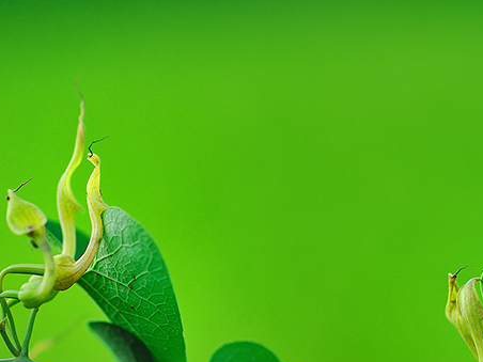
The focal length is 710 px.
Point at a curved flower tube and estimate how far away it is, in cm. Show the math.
Position in the image: (67, 209)
Edge pixels: (37, 305), (82, 98)
Apparent span = √((82 - 37)² + (305 - 98)²) = 212 px
Real span ≈ 3.9 cm
Distance from the camera = focal length · real span / apparent span = 710 · 3.9 / 212 = 13.1 cm
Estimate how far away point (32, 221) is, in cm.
12.3
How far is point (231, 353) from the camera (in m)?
0.180
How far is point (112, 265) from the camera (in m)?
0.142
